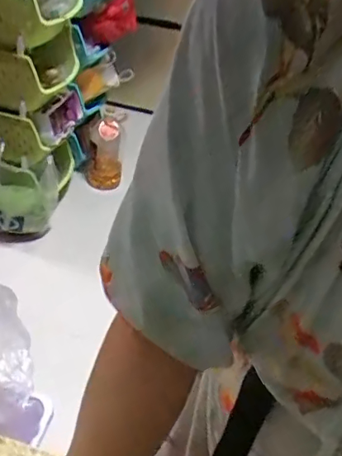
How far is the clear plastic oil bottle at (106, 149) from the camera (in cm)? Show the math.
Endpoints: (106, 117), (105, 190)
True size ≈ 28.1 cm
Apparent size = √((106 − 105)² + (190 − 117)²) = 73 px
Focal length ≈ 490 px
Depth = focal length × true size / apparent size = 490 × 28.1 / 73 = 188.6 cm
